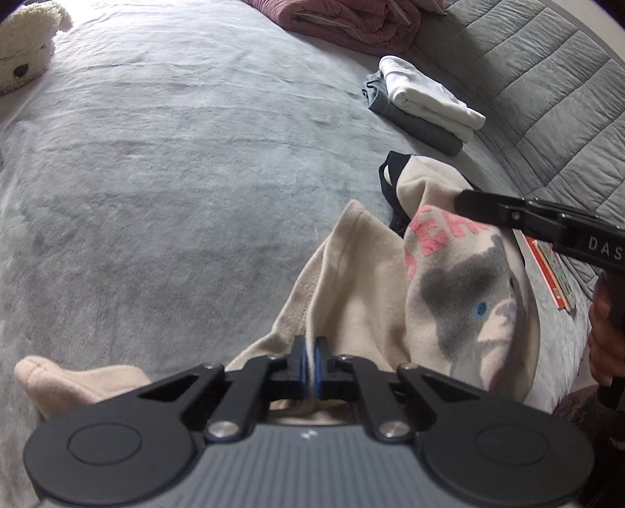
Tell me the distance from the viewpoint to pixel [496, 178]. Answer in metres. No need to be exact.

0.54 m

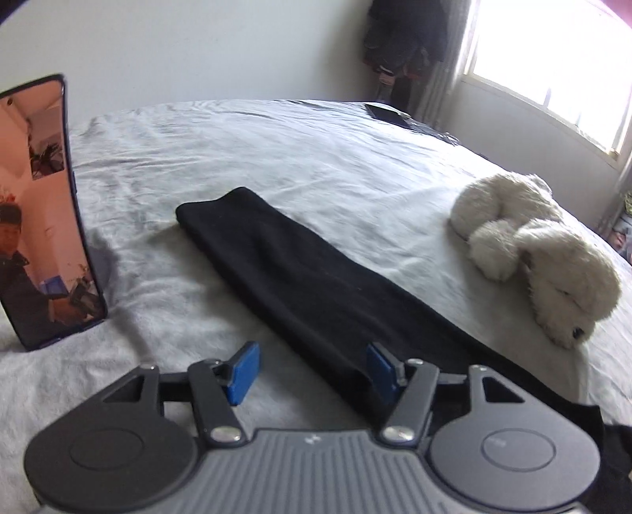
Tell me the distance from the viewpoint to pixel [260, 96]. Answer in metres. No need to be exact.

1.48 m

